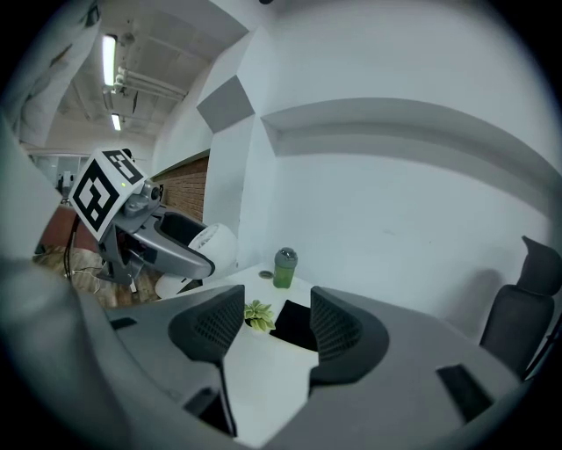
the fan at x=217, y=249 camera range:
15 centimetres
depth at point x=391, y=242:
41 centimetres
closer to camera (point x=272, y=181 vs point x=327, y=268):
Point x=327, y=268
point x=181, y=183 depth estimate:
158 centimetres
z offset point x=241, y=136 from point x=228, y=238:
41 centimetres
